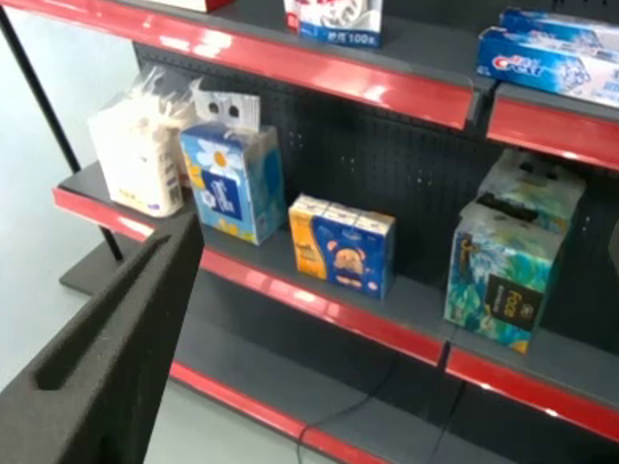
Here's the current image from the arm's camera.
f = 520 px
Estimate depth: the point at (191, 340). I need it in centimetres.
120.6

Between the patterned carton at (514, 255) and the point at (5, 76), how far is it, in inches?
95.1

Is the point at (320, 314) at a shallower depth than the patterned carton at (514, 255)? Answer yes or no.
No.

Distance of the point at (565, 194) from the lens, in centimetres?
69.0

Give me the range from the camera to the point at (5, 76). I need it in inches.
94.1

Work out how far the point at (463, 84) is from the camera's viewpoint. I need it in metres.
0.510

